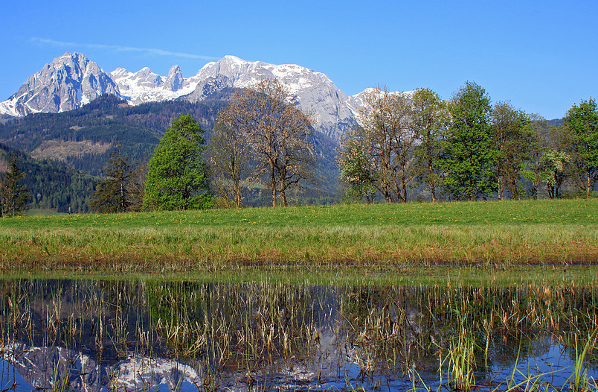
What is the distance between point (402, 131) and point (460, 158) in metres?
10.3

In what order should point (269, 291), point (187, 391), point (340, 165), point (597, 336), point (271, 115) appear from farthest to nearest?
point (340, 165), point (271, 115), point (269, 291), point (597, 336), point (187, 391)

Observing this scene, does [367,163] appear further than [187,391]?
Yes

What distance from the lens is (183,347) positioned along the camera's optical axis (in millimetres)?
9329

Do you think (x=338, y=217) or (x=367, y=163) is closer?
(x=338, y=217)

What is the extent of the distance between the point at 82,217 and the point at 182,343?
3595 centimetres

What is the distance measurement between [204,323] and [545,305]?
938cm

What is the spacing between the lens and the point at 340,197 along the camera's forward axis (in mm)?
71658

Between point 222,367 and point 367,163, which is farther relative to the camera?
point 367,163

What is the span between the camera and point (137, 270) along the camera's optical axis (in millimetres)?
20984

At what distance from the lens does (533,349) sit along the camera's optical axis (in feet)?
31.6

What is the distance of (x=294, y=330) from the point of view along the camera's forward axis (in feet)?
34.7

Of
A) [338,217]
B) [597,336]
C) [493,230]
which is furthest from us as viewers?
[338,217]

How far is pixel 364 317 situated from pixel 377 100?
51.3 meters

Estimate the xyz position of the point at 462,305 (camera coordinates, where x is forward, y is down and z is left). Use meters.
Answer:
(13.44, 3.08, -4.59)

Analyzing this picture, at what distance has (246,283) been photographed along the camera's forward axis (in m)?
17.1

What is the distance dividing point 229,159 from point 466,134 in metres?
33.2

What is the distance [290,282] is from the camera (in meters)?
17.3

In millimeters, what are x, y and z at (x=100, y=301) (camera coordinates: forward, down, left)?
(13708, 3170, 5997)

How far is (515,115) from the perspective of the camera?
68577 mm

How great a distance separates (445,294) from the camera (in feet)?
48.9

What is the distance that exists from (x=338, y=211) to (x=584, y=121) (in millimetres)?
53506

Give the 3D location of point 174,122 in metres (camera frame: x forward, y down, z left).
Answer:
(63.65, -10.17, 17.32)
